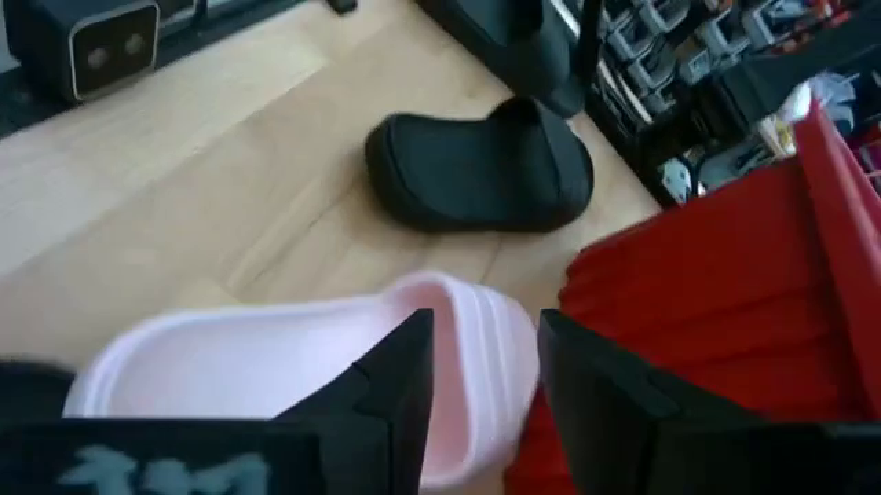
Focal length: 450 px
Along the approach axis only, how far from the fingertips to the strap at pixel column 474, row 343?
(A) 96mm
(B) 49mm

(A)

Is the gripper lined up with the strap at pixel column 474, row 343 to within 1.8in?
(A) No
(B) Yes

(A)

